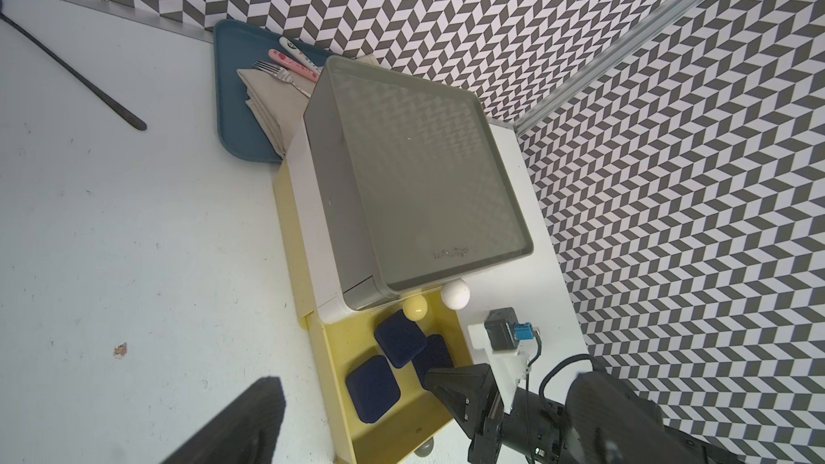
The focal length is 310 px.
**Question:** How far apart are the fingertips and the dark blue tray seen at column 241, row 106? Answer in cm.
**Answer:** 44.5 cm

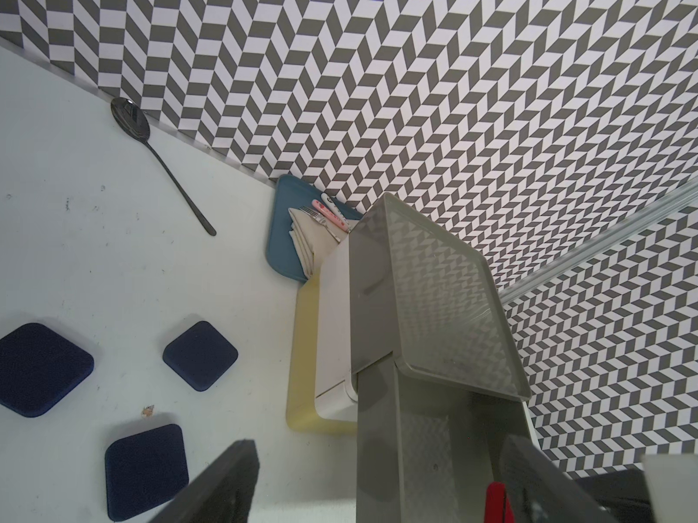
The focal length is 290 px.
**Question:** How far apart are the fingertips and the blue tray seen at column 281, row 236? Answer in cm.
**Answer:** 42.3 cm

